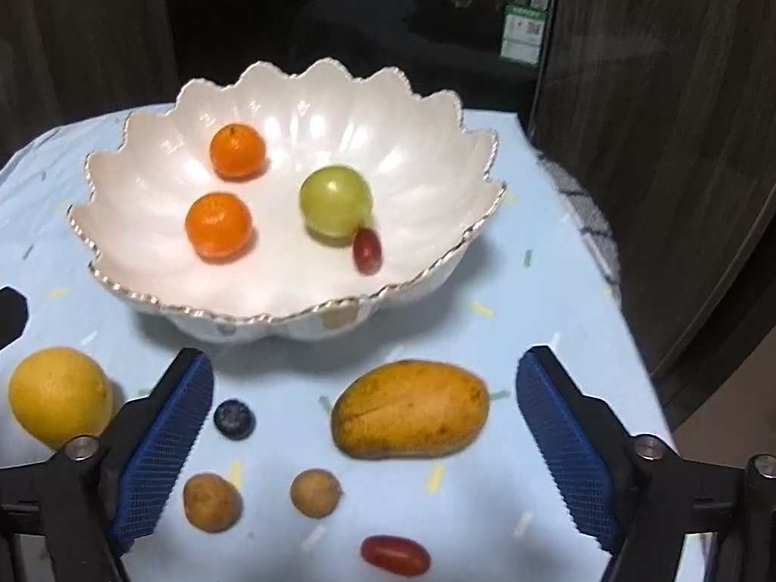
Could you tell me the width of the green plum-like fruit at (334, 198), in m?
Best guess: 0.046 m.

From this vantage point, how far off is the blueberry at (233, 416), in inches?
The depth is 8.5 in.

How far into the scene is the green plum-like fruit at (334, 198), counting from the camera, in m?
I'd say 0.296 m.

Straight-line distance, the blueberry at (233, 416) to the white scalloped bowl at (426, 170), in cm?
About 22.5 cm apart.

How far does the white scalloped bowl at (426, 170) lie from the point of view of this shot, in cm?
It's 35.3 cm away.

